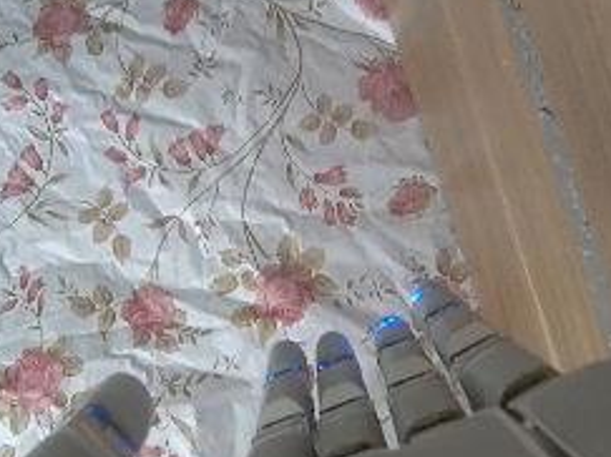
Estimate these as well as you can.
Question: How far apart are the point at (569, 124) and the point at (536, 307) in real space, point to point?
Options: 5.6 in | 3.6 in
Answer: 5.6 in

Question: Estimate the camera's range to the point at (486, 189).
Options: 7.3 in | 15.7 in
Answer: 15.7 in

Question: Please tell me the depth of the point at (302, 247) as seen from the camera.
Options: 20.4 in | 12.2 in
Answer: 20.4 in

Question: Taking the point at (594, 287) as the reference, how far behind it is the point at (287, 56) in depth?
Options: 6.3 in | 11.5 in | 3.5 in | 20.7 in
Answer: 11.5 in

